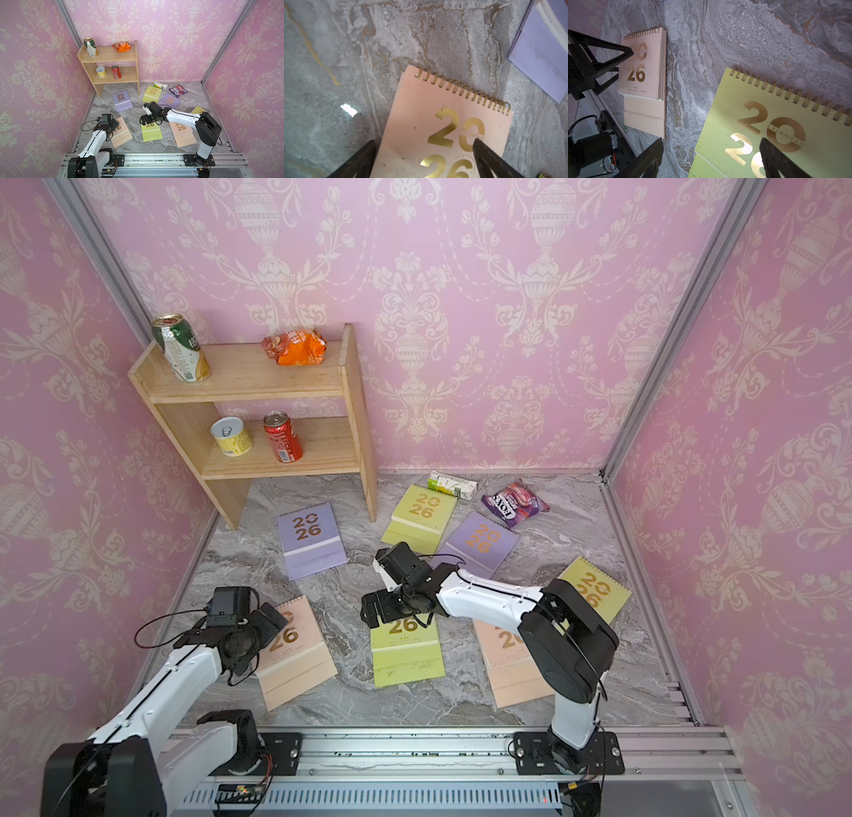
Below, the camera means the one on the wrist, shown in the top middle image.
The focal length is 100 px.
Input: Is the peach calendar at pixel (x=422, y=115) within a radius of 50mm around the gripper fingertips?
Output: Yes
